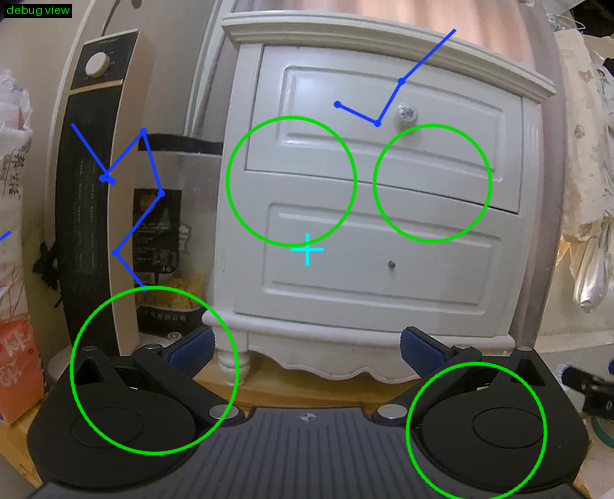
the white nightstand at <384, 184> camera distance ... 35cm.
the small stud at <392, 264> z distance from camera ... 36cm.
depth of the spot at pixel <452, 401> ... 6cm.
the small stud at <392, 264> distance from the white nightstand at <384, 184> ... 10cm.
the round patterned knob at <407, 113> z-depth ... 31cm.
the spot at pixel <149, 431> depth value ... 5cm.
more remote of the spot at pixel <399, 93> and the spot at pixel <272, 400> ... The spot at pixel <272, 400>.
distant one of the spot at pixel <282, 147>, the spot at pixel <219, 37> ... The spot at pixel <219, 37>.
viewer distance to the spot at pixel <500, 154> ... 33cm.
